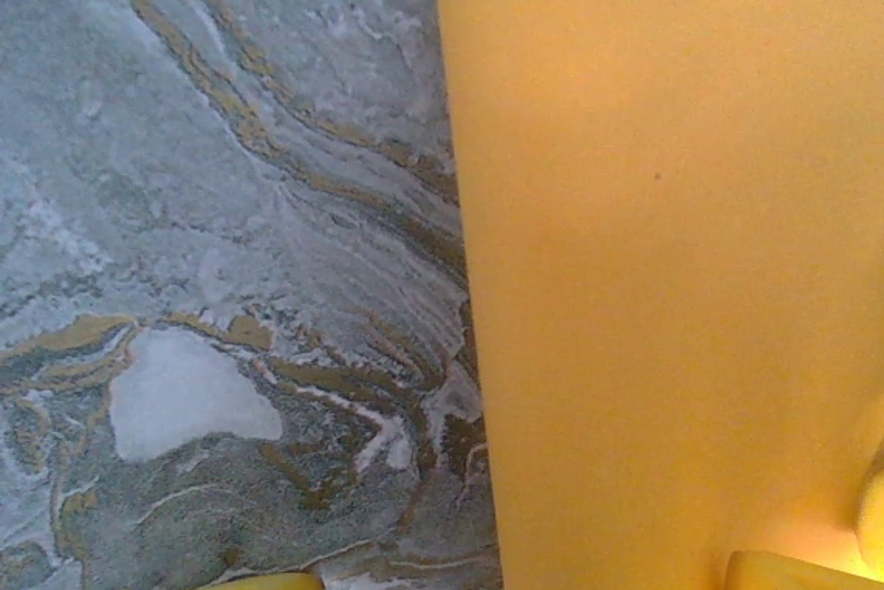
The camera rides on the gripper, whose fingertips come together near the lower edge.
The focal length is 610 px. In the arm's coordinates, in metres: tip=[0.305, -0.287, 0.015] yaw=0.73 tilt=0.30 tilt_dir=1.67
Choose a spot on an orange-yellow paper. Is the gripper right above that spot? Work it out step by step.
Orange-yellow paper: at (728, 203)
Going straight down, the gripper lands at: (511, 588)
Gap right in the picture ~ 0.030 m
Gap up in the picture ~ 0.058 m
Picture right, in the arm's axes = (cos(yaw), sin(yaw)) = (cos(0.73), sin(0.73)) = (0.745, 0.667)
Picture up, in the arm's axes = (-sin(yaw), cos(yaw)) = (-0.667, 0.745)
Move = gap right * picture right + gap up * picture up = 0.030 * (0.745, 0.667) + 0.058 * (-0.667, 0.745) = (-0.016, 0.063) m
Target = tip + move = (0.305, -0.287) + (-0.016, 0.063) = (0.289, -0.224) m
Length of the move = sqrt((-0.016)**2 + 0.063**2) = 0.065 m
Lined up (within 0.02 m)? 0.065 >= 0.02, so no
